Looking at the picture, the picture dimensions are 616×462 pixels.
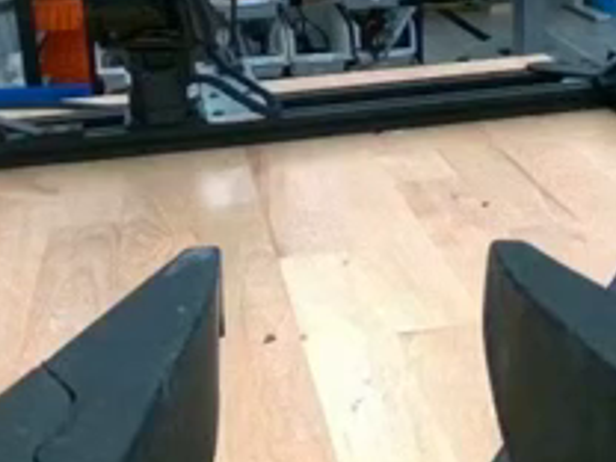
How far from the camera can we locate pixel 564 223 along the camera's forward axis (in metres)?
0.60

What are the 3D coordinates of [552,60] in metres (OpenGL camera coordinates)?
(0.224, 0.158, -0.885)

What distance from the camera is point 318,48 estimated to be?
247.9 cm

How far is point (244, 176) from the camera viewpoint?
2.303 feet

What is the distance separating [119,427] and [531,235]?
0.54 m

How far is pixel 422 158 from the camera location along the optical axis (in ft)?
2.35

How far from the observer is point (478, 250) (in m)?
0.57

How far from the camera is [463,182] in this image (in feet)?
2.19

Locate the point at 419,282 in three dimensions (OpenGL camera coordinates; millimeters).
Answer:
(60, -27, -540)

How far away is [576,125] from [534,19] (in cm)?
207.2

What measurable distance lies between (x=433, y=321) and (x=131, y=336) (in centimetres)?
43.0

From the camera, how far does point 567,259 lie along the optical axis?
0.56 m

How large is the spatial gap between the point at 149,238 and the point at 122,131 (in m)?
0.17

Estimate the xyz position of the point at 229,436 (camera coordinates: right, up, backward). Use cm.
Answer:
(-3.4, -8.7, -42.1)

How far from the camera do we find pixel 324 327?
50.1 cm

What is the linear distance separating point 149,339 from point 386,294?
453 mm

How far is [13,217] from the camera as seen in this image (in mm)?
652

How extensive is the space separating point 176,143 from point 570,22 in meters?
3.55
